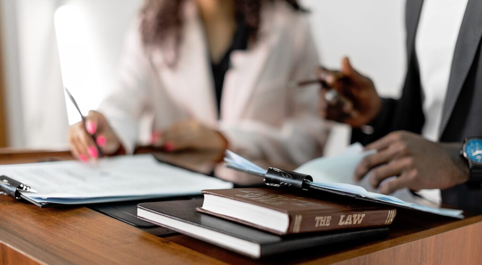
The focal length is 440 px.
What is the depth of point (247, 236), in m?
0.42
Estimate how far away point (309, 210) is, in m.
0.43
